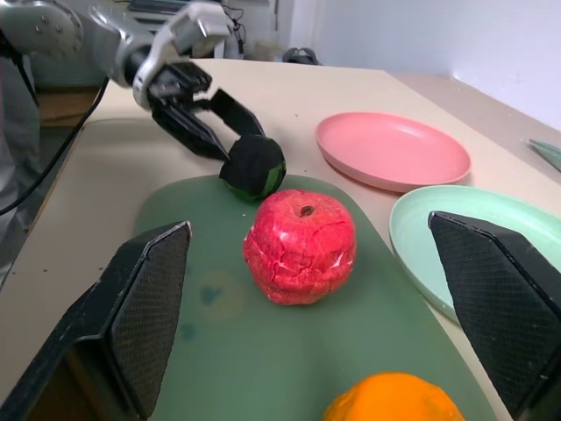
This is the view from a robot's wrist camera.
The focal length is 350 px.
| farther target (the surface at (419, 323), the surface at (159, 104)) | the surface at (159, 104) |
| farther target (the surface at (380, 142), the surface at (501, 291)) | the surface at (380, 142) |
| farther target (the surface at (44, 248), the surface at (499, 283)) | the surface at (44, 248) |
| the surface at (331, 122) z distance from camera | 0.484 metres |
